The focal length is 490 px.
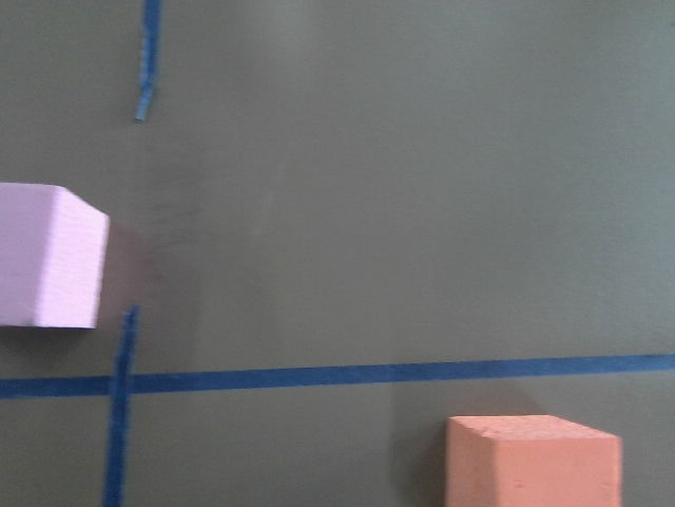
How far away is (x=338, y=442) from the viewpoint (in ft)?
0.88

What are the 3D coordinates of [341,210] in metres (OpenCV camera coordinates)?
(0.002, -0.026, 0.286)

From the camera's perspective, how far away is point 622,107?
317 millimetres

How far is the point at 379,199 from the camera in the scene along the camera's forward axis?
0.950ft

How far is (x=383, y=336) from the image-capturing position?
0.911 feet

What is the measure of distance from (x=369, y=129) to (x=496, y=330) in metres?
0.14

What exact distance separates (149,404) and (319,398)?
9.0 centimetres

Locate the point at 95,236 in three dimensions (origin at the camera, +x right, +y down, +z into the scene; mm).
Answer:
(-126, -10, 254)

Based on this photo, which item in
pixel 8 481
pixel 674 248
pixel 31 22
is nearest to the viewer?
pixel 8 481

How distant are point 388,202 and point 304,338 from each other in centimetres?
9.3

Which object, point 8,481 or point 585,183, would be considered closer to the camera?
point 8,481

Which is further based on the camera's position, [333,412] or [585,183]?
[585,183]

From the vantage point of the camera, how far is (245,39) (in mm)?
295

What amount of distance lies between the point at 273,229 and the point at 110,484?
0.16m

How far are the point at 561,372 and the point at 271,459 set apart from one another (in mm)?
173

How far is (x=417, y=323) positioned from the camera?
281 millimetres

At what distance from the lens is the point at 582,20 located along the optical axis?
0.32m

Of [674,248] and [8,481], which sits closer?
[8,481]

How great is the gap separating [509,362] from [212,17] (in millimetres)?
270

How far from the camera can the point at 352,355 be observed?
274 mm

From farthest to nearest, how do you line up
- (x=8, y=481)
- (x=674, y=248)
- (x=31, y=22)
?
(x=674, y=248)
(x=31, y=22)
(x=8, y=481)

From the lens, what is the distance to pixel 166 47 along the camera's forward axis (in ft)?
0.95

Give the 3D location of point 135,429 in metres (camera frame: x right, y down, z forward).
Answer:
(-0.106, 0.091, 0.256)
